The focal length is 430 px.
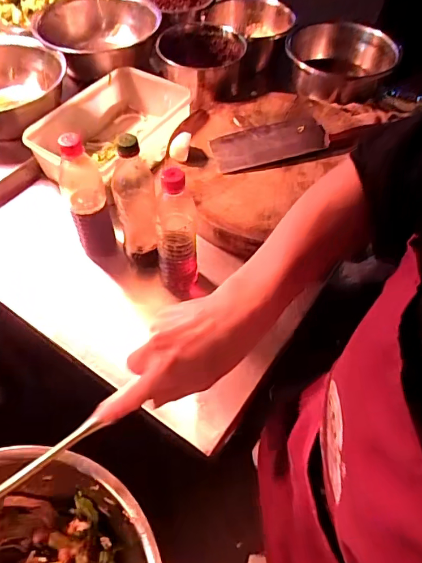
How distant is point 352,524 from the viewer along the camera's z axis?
276mm

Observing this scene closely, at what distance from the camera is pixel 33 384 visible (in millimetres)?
1093

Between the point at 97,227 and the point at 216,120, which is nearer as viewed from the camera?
the point at 97,227

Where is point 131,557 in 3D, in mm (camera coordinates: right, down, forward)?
(-82, 283, 446)

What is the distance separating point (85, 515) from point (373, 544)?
316mm

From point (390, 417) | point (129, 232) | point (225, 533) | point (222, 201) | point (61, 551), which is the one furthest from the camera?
point (225, 533)

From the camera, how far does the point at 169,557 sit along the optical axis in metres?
1.20

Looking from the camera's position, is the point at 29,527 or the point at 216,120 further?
the point at 216,120

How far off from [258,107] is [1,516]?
0.84 meters

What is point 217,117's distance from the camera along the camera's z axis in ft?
2.99

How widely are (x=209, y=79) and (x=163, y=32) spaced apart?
18.0cm

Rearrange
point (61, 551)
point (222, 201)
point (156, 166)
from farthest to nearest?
1. point (156, 166)
2. point (222, 201)
3. point (61, 551)

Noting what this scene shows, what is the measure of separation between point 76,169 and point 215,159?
0.27 m

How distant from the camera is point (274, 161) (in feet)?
2.74

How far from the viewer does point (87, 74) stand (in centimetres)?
98.2

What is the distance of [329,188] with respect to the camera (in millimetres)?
419

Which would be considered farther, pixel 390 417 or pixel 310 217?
pixel 310 217

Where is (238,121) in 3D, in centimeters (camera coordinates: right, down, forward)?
(5.7, -33.5, 90.7)

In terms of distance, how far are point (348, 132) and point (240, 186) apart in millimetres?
245

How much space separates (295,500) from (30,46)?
1010 mm

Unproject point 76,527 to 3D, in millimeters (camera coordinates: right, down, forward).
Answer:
(-138, 251, 442)

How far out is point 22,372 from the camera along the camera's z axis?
3.480 feet

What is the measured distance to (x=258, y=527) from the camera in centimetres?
125.9
